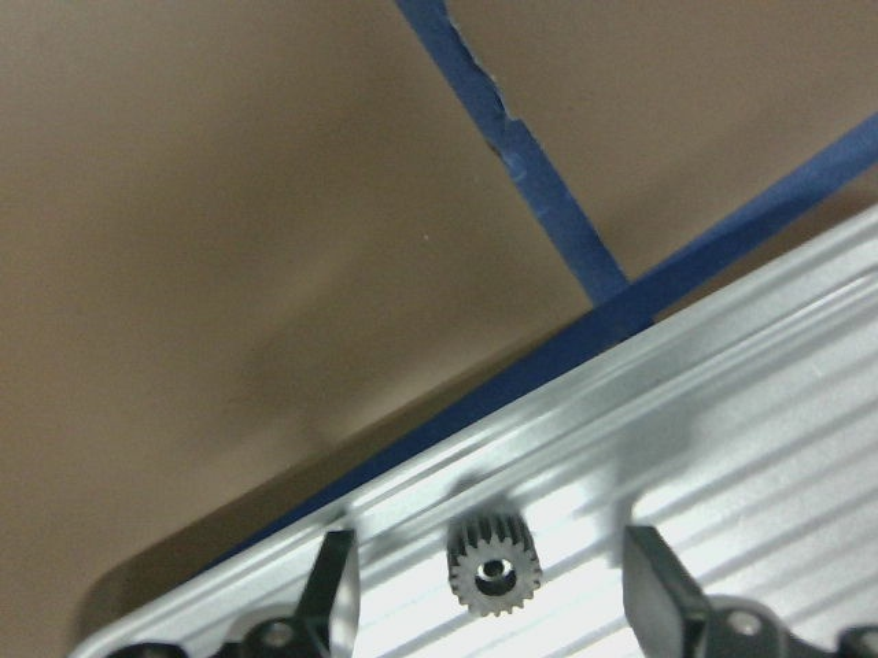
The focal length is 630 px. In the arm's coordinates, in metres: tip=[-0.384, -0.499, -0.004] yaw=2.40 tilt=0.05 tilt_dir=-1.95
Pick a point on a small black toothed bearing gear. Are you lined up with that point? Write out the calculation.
Small black toothed bearing gear: pixel (495, 572)
Where the gripper would land: (490, 562)
Error right in the picture: about 0.001 m
Error up in the picture: about 0.002 m
Picture right, in the arm's axes = (cos(yaw), sin(yaw)) = (cos(2.40), sin(2.40)) = (-0.737, 0.675)
Picture up, in the arm's axes = (-sin(yaw), cos(yaw)) = (-0.675, -0.737)
Move = error right * picture right + error up * picture up = 0.001 * (-0.737, 0.675) + 0.002 * (-0.675, -0.737) = (-0.002, -0.001) m
Goal = tip + move = (-0.384, -0.499) + (-0.002, -0.001) = (-0.386, -0.500) m
Distance to move = sqrt((-0.002)^2 + (-0.001)^2) = 0.002 m
Lined up (within 0.02 m)? 0.002 < 0.02, so yes
